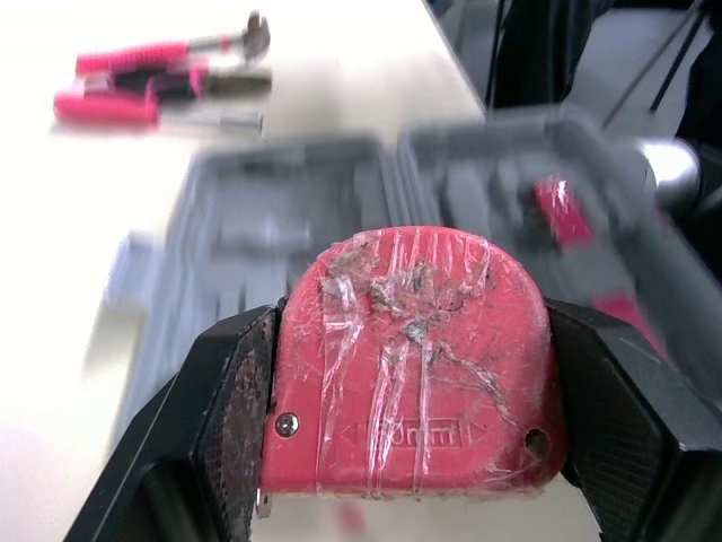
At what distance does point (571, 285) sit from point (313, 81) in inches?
10.83

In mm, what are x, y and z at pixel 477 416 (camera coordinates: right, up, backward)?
(21, -26, -80)

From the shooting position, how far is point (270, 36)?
410 mm

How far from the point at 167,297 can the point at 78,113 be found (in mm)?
234

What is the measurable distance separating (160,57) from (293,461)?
0.41 metres

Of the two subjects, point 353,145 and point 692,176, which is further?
point 692,176

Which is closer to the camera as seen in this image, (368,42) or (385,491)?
(385,491)

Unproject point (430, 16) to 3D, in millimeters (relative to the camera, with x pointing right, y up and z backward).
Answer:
(65, 253, -431)

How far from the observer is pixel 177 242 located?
23.9cm

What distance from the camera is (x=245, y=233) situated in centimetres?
24.3

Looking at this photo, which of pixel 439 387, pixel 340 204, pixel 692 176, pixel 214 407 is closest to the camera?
pixel 214 407

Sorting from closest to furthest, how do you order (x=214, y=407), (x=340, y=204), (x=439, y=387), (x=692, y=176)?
(x=214, y=407) < (x=439, y=387) < (x=340, y=204) < (x=692, y=176)

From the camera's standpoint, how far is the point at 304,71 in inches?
14.94

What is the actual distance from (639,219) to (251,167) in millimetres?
215

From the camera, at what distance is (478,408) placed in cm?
8.1

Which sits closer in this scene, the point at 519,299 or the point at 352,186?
the point at 519,299

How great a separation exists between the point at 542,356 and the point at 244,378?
0.183 ft

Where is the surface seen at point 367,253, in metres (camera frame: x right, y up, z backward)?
(0.001, 0.005, -0.099)

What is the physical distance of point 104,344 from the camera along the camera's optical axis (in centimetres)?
21.2

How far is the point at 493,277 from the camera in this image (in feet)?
0.31

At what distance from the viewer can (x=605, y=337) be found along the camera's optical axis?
0.237 feet

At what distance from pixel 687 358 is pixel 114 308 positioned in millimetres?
257

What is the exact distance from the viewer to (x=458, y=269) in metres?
0.10
